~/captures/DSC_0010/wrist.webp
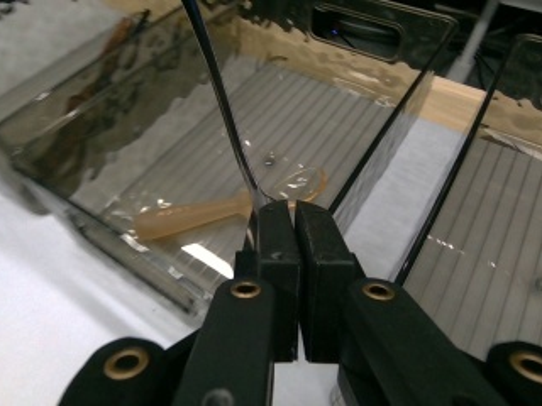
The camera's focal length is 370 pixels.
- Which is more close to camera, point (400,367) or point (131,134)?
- point (400,367)
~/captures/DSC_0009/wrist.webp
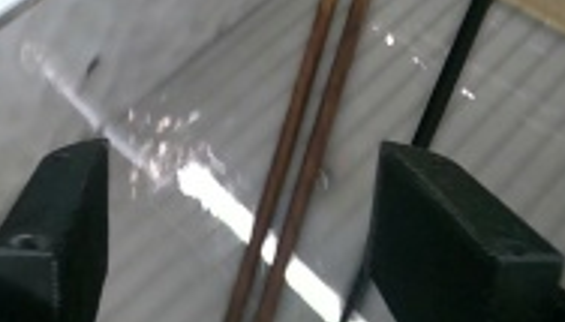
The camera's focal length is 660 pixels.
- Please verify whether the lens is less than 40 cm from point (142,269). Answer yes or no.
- yes
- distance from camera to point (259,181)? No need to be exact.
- 23 cm
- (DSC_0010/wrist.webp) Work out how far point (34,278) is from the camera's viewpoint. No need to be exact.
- 22 cm
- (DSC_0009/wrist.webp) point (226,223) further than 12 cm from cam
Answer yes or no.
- yes
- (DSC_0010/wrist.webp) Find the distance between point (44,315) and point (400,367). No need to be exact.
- 22 cm
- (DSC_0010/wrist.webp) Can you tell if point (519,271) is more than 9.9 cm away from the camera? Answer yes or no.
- yes
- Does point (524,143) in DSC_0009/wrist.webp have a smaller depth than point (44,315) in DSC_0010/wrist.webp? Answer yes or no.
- no
